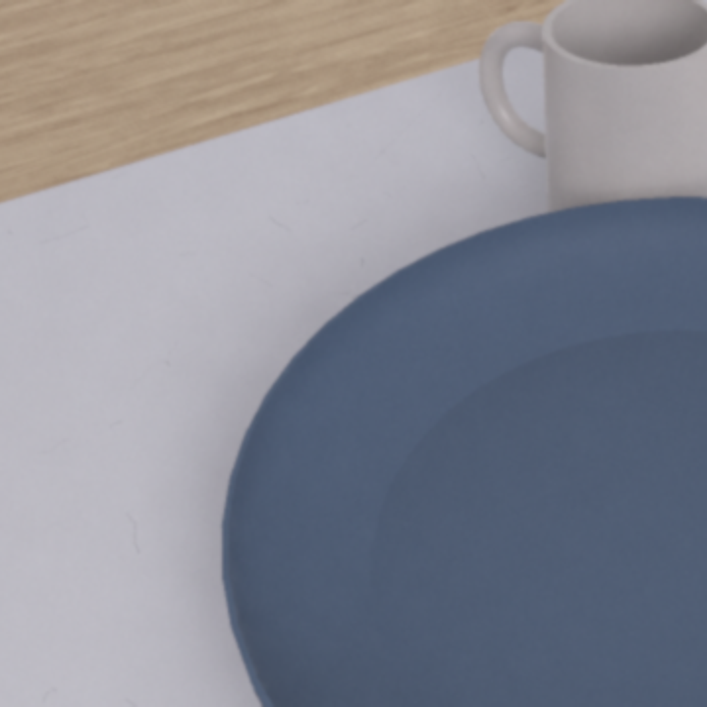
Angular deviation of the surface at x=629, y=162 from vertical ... 0 deg
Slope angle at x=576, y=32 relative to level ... 90 deg
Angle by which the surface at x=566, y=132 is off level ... 90 deg
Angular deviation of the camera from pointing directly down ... 50 deg
